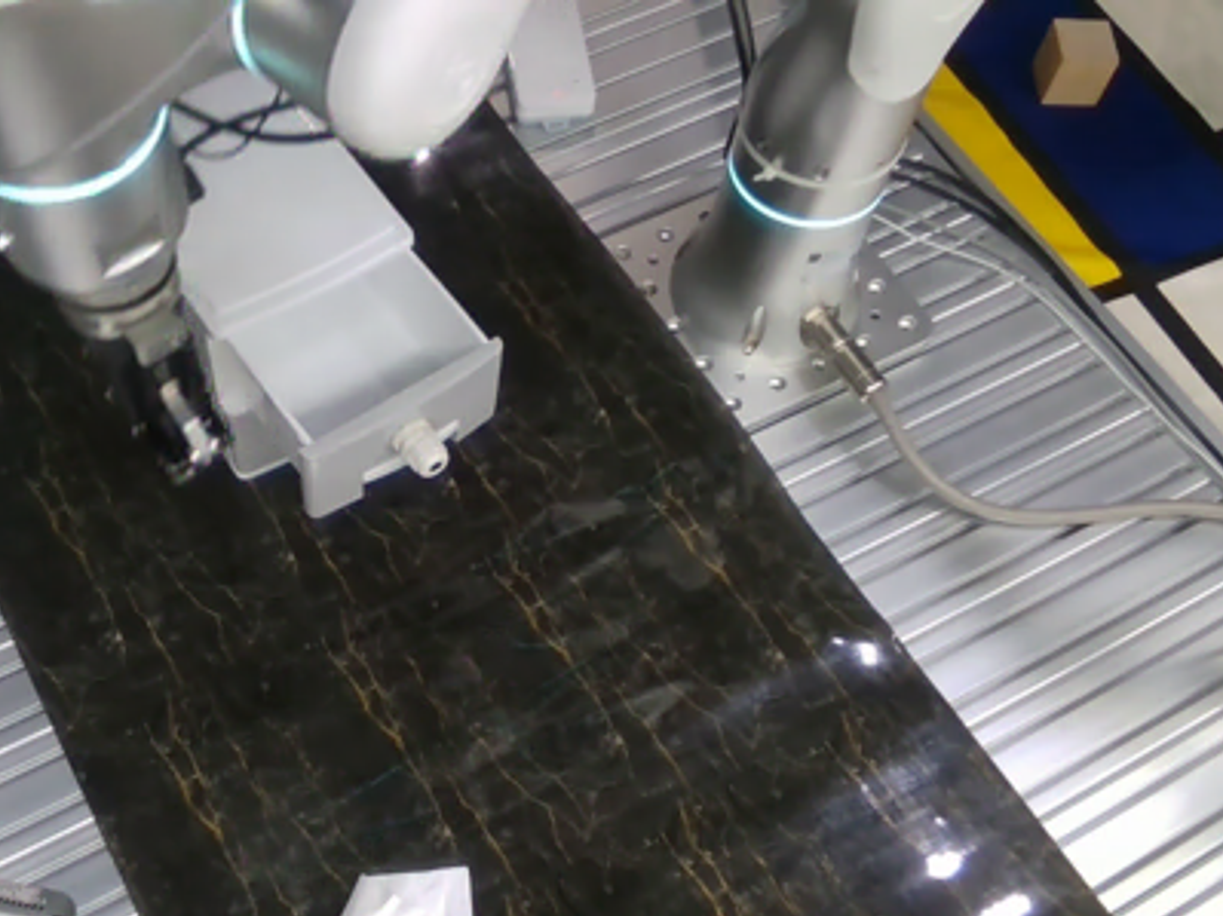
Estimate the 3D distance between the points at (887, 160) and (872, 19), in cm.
16.1
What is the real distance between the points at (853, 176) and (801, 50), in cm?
10.9
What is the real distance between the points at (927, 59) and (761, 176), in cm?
15.4
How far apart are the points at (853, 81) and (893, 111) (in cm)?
4.8
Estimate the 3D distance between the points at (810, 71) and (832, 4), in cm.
6.1
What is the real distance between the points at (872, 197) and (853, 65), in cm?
14.8
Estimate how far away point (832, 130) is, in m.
0.994
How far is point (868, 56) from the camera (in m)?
0.924
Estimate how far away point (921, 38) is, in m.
0.913
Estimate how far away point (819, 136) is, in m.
1.002
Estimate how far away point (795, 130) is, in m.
1.010
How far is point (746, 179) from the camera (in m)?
1.084
